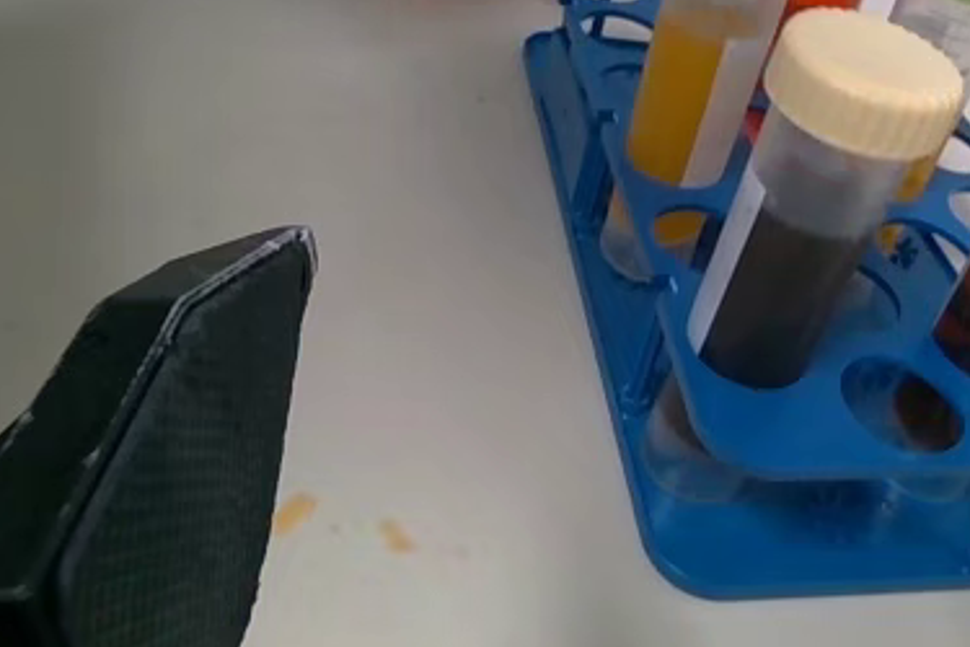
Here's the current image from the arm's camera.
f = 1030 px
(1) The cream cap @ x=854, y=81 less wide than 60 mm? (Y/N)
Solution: Y
